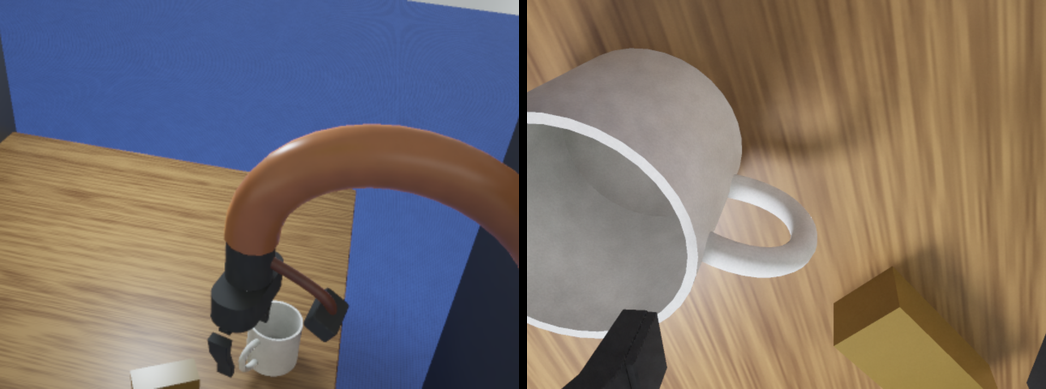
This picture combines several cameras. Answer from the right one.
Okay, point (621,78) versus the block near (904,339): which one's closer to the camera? Point (621,78) is nearer.
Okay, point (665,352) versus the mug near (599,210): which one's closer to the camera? The mug near (599,210) is nearer.
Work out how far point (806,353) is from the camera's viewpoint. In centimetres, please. Depth: 25.8 centimetres.
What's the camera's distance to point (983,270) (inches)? 8.7 inches from the camera.
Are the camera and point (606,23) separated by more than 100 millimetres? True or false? true
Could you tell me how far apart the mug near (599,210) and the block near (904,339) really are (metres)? That's roughly 0.147 metres.
